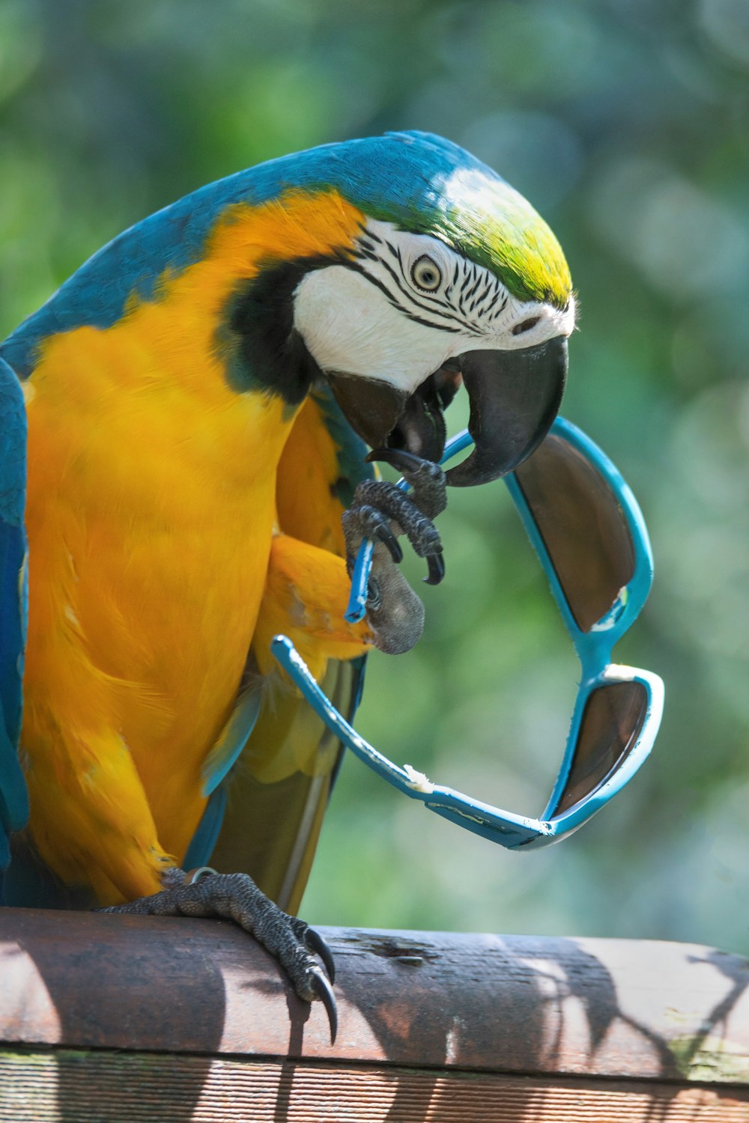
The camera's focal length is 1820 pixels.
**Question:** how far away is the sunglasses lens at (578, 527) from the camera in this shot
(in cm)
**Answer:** Approx. 60.5 centimeters

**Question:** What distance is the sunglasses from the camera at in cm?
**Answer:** Approx. 58.6 centimeters

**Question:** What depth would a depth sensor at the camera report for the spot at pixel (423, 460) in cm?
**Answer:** Approx. 59.4 centimeters

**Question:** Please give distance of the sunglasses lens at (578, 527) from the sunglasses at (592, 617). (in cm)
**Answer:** Approx. 3.5 centimeters

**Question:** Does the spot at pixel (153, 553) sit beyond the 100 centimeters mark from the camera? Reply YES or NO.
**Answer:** NO

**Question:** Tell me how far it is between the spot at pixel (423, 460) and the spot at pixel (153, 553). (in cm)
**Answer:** Approx. 9.4 centimeters

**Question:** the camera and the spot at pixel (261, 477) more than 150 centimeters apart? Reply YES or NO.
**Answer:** NO

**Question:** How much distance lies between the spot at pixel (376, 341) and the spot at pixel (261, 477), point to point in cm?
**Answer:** Approx. 6.2 centimeters

